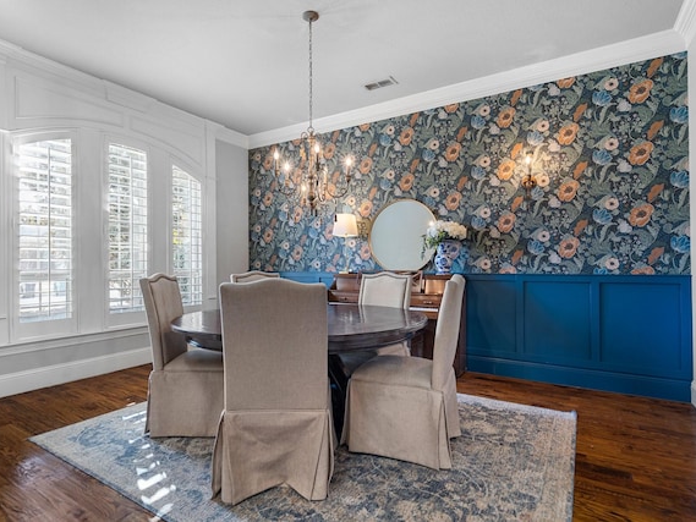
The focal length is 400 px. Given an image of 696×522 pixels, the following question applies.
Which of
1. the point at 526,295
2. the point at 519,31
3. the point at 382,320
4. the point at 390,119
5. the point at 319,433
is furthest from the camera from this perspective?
the point at 390,119

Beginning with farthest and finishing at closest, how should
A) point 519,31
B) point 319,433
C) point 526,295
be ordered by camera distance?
1. point 526,295
2. point 519,31
3. point 319,433

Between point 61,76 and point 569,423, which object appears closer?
point 569,423

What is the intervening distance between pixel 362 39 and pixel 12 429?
3.66 m

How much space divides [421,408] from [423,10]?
2.59 meters

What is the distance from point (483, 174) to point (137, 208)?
138 inches

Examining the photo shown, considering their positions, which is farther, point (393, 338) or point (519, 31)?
point (519, 31)

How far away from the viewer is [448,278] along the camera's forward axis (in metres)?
3.79

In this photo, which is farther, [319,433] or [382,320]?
[382,320]

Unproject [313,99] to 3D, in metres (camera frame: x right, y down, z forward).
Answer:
(-0.37, -1.72, 4.27)

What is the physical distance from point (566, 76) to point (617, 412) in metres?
2.73

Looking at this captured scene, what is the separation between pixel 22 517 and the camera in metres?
1.67

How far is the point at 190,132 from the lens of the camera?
4.70 metres

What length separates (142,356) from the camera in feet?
13.8

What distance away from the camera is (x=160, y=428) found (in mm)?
2400

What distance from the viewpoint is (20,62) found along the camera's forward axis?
3.26 m

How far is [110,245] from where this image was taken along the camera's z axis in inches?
153

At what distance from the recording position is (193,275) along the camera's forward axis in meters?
4.79

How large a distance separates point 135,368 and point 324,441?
3093 mm

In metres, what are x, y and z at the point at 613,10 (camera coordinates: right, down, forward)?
(1.83, -1.73, 2.82)

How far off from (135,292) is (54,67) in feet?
7.07

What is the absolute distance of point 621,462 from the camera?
215 centimetres

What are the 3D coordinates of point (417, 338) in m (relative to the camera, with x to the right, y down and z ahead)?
(0.64, 0.71, 3.70)
